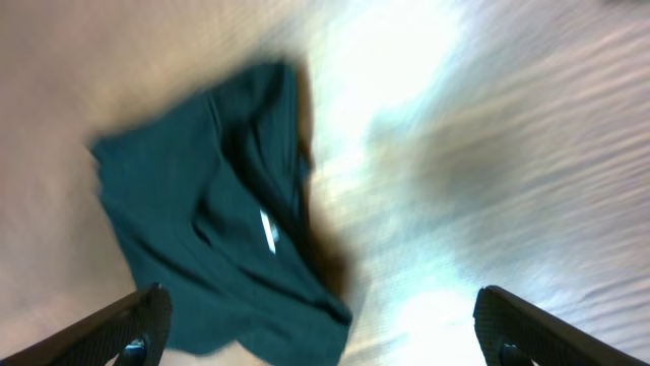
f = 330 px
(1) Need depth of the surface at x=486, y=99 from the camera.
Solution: 23.1 centimeters from the camera.
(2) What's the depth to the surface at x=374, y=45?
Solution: Looks like 24.5 centimeters.
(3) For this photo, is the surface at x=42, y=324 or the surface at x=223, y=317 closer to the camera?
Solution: The surface at x=223, y=317 is nearer.
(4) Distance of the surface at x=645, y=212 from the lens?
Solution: Roughly 21.9 centimeters.
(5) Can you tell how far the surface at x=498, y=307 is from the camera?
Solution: Its depth is about 8.3 centimeters.
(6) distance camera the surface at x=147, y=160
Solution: I'd estimate 30.2 centimeters.
